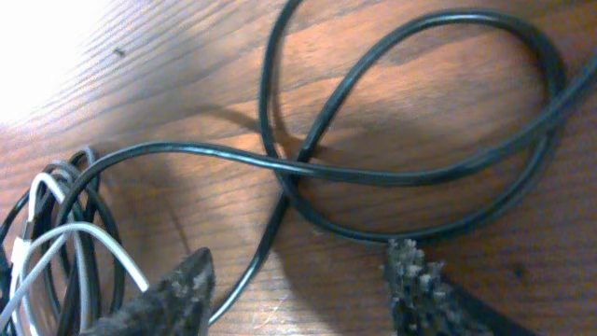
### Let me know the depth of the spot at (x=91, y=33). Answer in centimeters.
20.8 centimetres.

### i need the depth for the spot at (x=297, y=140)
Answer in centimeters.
11.9 centimetres.

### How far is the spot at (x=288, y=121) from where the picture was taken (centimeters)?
12.2 centimetres.

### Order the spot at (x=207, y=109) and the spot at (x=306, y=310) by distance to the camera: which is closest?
The spot at (x=306, y=310).

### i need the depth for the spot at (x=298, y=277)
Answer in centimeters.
11.1 centimetres.

